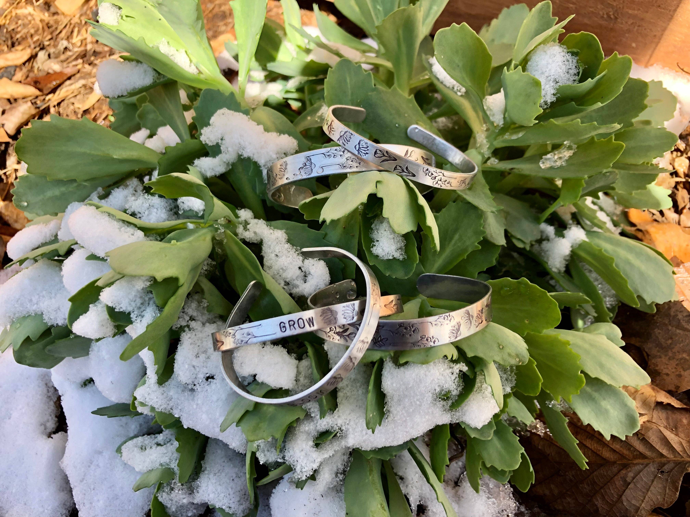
1. Hey, how wide's the thick fleshy leaf seen at (x=604, y=359)? Use a full sentence.
The physical width of the thick fleshy leaf seen at (x=604, y=359) comes out to 2.7cm.
2. What is the real-world size of the hand stamped bracelet seen at (x=430, y=324) at its longest? Use a full sentence.
The physical length of the hand stamped bracelet seen at (x=430, y=324) comes to roughly 5.6cm.
